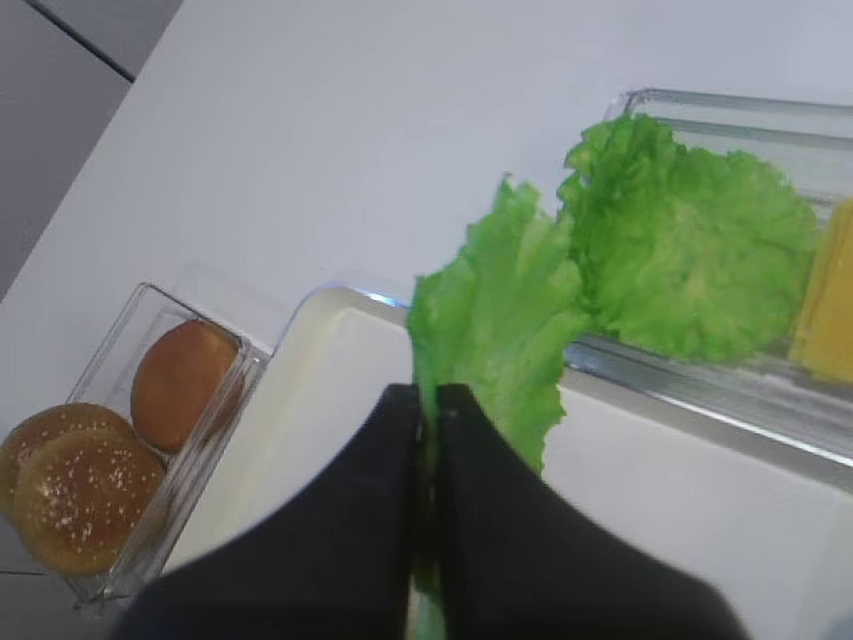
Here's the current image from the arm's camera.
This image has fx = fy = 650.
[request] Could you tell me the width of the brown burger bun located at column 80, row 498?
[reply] 0.077 meters.
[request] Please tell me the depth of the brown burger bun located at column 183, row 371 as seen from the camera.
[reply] 0.479 meters.
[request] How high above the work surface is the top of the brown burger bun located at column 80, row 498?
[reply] 0.088 meters.
